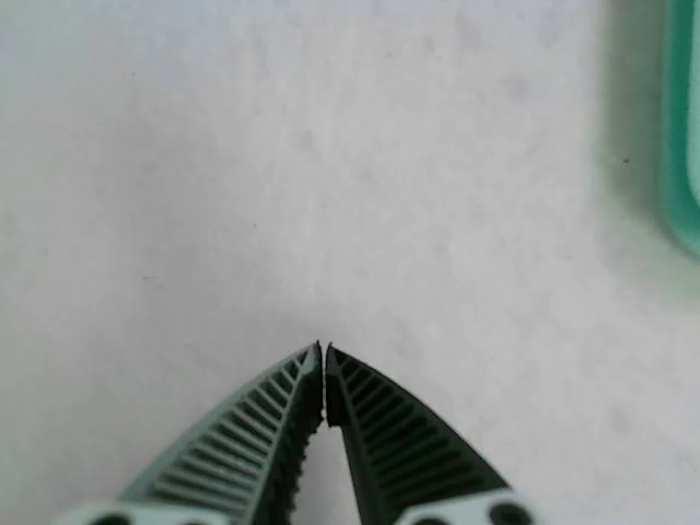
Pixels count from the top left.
Operator: Is distance camera to the spot at (614, 467) smaller than 23cm?
Robot: yep
Operator: Which is farther from the spot the photo was taken from, the spot at (591, 442) or the spot at (271, 88)?
Robot: spot at (271, 88)
Operator: How far is the spot at (378, 234) to the spot at (222, 310) in centimeters? Just the number.
Robot: 6.2
Operator: what depth is the spot at (564, 189) at
Use centimeters. Just the number.
Robot: 16.3
Operator: how far is the spot at (591, 442) from the spot at (564, 189) in real life
Use centimeters. Just the number.
Robot: 7.9
Operator: So how far away from us is the spot at (222, 310) in this picture in centimeters? Just the number.
Robot: 17.6
